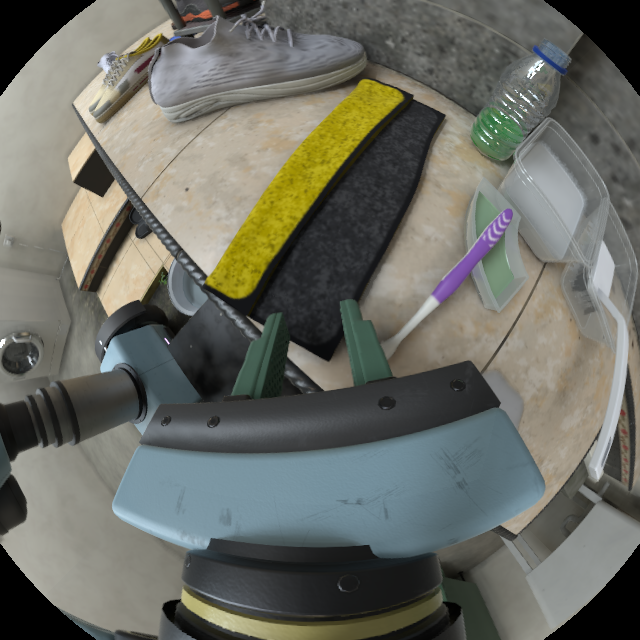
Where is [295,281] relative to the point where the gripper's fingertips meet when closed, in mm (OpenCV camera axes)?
(-15, -29, 26)

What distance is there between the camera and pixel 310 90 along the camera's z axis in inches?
7.12

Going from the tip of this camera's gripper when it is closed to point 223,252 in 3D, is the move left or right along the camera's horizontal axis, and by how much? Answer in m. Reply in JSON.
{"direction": "left", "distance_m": 0.081}

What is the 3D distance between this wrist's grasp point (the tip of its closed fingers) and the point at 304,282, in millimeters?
39

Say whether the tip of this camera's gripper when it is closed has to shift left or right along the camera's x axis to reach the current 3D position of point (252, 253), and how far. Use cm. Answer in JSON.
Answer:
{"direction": "left", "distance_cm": 4.9}

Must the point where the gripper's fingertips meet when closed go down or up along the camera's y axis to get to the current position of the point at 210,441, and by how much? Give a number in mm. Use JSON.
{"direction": "down", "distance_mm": 34}

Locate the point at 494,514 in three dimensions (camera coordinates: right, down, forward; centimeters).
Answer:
(3.2, 3.6, 2.4)

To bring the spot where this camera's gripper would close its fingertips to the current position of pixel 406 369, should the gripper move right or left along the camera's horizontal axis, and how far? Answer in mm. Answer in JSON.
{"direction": "right", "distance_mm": 72}

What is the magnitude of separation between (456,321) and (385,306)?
6.3cm

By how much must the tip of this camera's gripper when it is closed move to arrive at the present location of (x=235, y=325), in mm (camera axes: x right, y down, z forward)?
(-67, 5, 37)

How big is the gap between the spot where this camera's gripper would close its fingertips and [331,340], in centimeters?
2.8

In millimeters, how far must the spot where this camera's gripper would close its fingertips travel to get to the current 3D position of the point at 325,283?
37

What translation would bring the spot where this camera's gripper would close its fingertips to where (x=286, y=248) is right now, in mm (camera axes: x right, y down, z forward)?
(-22, -55, 23)

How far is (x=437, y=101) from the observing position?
17.2cm

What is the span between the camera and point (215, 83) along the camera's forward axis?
0.151 meters

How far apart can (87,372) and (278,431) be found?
1834 millimetres

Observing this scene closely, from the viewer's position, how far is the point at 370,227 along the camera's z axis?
0.567 feet

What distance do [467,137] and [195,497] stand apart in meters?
0.339

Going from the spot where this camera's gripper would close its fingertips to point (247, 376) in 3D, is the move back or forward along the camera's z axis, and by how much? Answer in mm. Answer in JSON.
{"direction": "back", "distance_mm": 55}

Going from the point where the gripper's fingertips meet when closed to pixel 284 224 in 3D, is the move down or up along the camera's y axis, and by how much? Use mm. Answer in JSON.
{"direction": "up", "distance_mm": 76}
